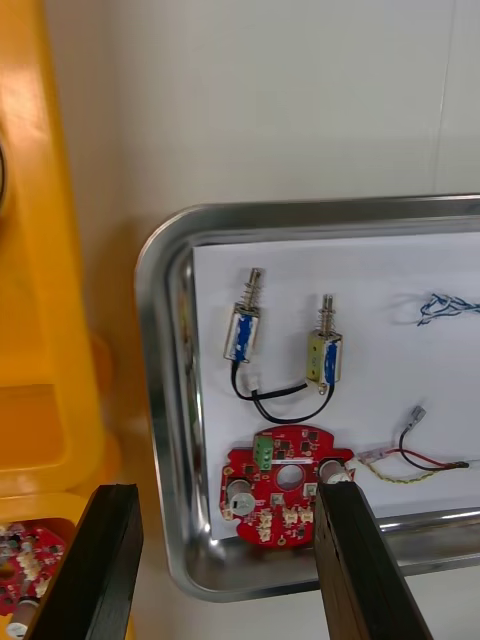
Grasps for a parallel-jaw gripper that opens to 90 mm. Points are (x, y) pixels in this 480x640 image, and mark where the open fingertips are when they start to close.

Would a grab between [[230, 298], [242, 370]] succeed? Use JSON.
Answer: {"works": false, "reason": "finger_hits_object"}

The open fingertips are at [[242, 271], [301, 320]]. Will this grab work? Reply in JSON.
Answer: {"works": false, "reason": "slips"}

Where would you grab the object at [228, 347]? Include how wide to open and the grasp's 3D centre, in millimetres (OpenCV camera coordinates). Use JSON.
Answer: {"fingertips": [[205, 333], [269, 340]], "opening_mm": 37, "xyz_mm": [4, 15, 227]}

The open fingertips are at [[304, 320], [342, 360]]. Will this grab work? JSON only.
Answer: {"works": false, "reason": "slips"}

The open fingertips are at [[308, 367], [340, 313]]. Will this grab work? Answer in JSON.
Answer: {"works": false, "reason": "finger_hits_object"}

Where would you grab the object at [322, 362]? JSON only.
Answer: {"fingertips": [[290, 359], [351, 357]]}

